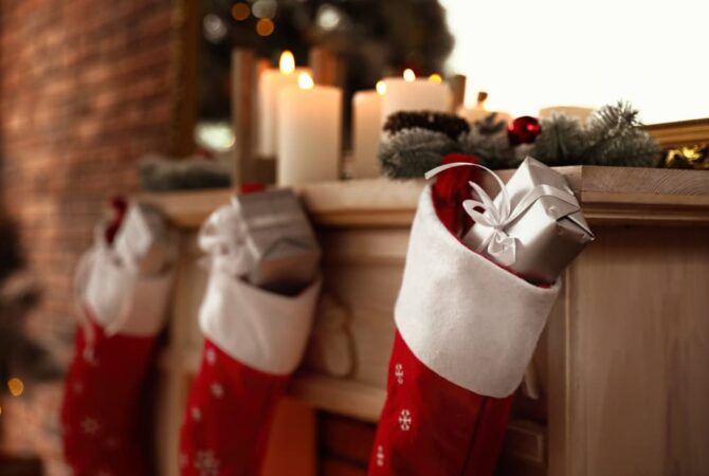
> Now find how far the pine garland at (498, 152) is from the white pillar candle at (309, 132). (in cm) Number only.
36.0
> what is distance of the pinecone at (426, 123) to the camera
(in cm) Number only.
140.4
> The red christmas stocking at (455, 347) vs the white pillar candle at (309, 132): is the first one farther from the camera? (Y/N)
N.
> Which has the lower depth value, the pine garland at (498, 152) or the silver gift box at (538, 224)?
silver gift box
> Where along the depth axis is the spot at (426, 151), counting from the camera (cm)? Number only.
135.7
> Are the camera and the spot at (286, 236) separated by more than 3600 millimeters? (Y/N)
N.
